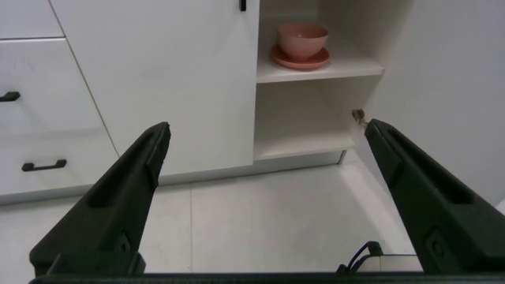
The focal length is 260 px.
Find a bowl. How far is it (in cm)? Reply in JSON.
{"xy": [301, 43], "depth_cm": 65.5}
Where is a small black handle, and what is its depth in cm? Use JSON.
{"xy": [11, 95], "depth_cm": 53.4}
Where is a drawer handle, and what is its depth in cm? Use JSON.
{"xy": [28, 166], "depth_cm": 65.9}
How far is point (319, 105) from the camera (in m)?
0.985
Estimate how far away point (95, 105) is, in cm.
59.3
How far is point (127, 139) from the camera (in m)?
0.661
